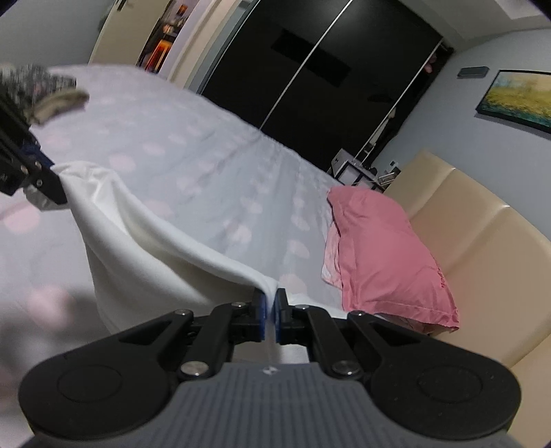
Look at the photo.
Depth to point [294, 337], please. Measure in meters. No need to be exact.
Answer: Around 0.10m.
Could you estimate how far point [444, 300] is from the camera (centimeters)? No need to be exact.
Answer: Its depth is about 67cm.
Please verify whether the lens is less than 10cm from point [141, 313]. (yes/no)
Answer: No
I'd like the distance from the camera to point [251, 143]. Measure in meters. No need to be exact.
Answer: It's about 1.21m away.
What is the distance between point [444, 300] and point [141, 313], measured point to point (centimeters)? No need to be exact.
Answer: Around 83cm.
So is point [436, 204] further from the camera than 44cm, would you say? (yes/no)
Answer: Yes
